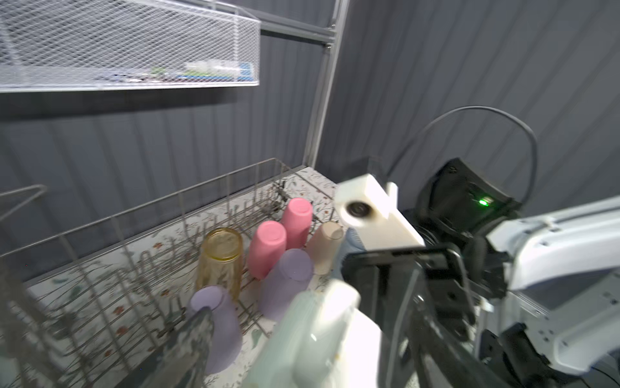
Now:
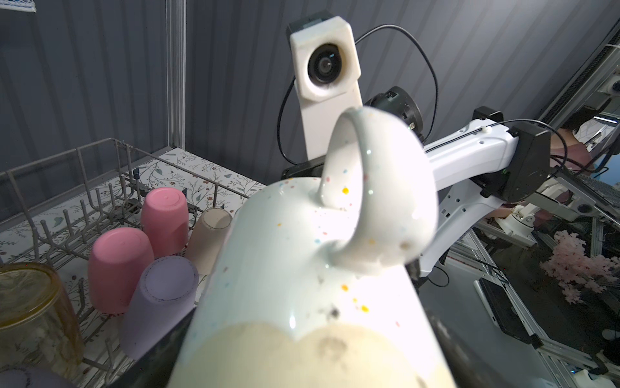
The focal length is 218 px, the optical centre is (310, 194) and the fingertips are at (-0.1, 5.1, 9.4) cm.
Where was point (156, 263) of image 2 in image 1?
[289, 251]
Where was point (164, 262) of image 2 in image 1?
[294, 252]
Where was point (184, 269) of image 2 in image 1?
[306, 262]
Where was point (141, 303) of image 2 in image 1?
[278, 275]
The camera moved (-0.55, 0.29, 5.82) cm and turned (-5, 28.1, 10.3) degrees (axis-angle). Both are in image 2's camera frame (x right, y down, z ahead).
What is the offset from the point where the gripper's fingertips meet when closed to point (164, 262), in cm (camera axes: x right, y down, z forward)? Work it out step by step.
Same point in image 1: (294, 252)
Lens distortion: small
Corrected for the turn = (294, 252) rotated by (5, -28.1, -10.3) degrees = (186, 252)
Disparity in x = 186 - 164 = 22 px
Pixels from centre = 186 - 310 = -124 px
Depth = (focal length * move right - pixels from centre * move ahead) / disparity = (218 * (-0.55) - (-124) * 5.82) / 22 = (-119.9 - (-721.68)) / 22 = 601.78 / 22 = 27.4 cm
Right of the camera: about -18.4 cm
Down from the camera: about 8.0 cm
From the fingertips = (right, down, depth) - fingertips = (-18.4, 8.0, 27.4) - (-0.1, 5.1, 9.4) = (-18.3, 2.9, 18.0) cm
Between the fingers? no
